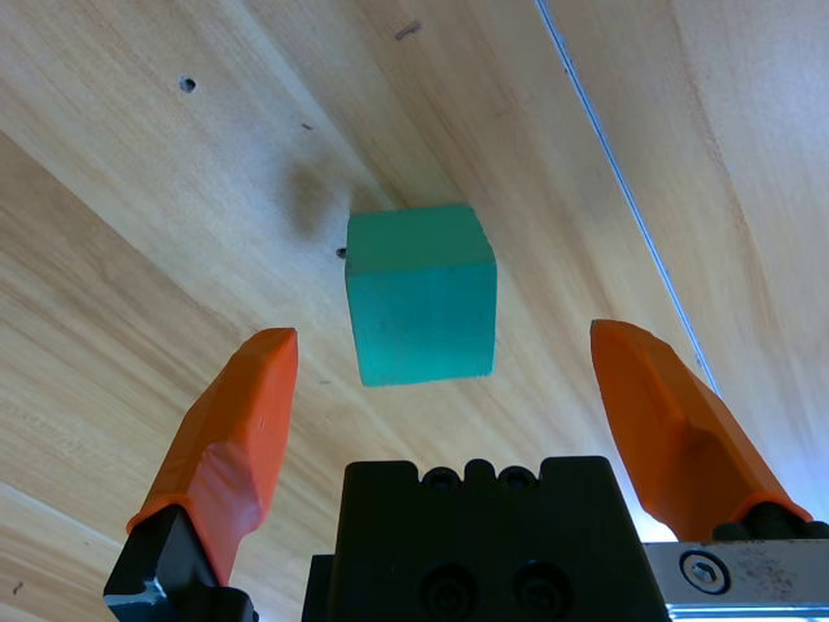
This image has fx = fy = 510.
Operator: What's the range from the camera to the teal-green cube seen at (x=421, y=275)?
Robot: 0.134 m
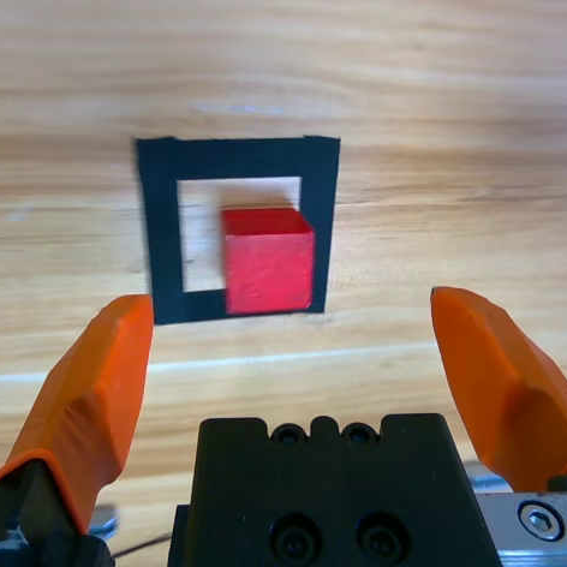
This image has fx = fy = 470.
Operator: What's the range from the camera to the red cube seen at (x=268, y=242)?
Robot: 0.207 m
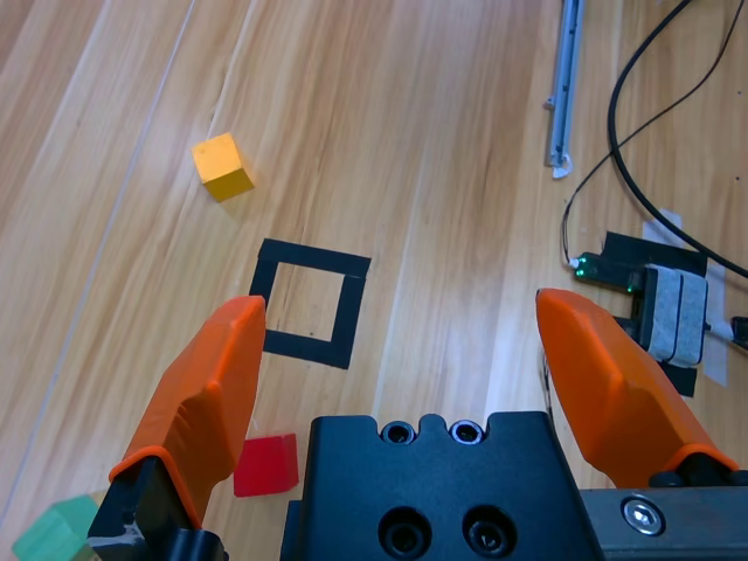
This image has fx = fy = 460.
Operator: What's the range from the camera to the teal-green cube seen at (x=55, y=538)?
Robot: 0.335 m
